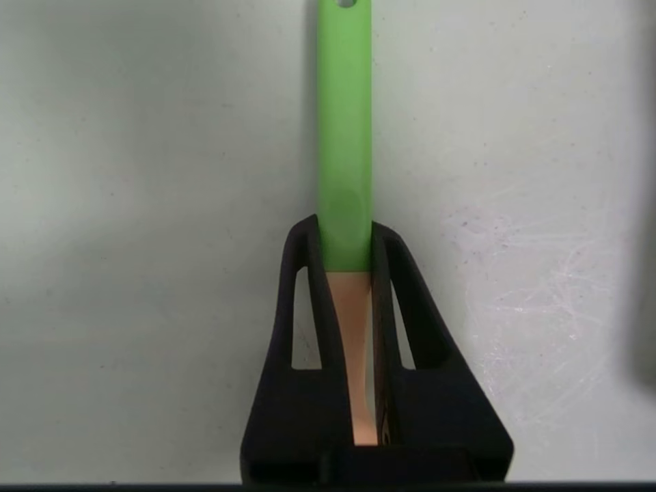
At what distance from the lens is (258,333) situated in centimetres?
13.0

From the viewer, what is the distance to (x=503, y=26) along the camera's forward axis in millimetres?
119

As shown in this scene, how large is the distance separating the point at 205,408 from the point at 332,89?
0.099 m

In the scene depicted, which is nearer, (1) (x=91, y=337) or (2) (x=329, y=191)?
(2) (x=329, y=191)

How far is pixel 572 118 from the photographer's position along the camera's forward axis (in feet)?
0.399

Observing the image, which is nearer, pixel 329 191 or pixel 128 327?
pixel 329 191

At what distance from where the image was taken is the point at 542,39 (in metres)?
0.120

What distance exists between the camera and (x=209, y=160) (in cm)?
12.5

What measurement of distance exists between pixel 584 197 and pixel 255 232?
0.302ft

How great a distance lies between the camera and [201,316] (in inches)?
5.11

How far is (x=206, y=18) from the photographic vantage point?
0.120 m

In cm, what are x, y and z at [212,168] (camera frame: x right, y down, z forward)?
(-3.3, -2.2, 12.5)

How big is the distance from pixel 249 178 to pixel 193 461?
8.9cm

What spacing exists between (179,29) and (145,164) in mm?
39

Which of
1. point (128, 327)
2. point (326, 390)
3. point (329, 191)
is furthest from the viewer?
point (128, 327)

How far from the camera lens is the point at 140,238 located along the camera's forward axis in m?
0.128

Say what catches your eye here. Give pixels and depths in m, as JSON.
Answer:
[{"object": "spatula", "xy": [343, 137], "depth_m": 0.109}]

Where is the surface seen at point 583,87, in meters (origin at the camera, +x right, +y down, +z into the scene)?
(0.068, -0.042, 0.121)
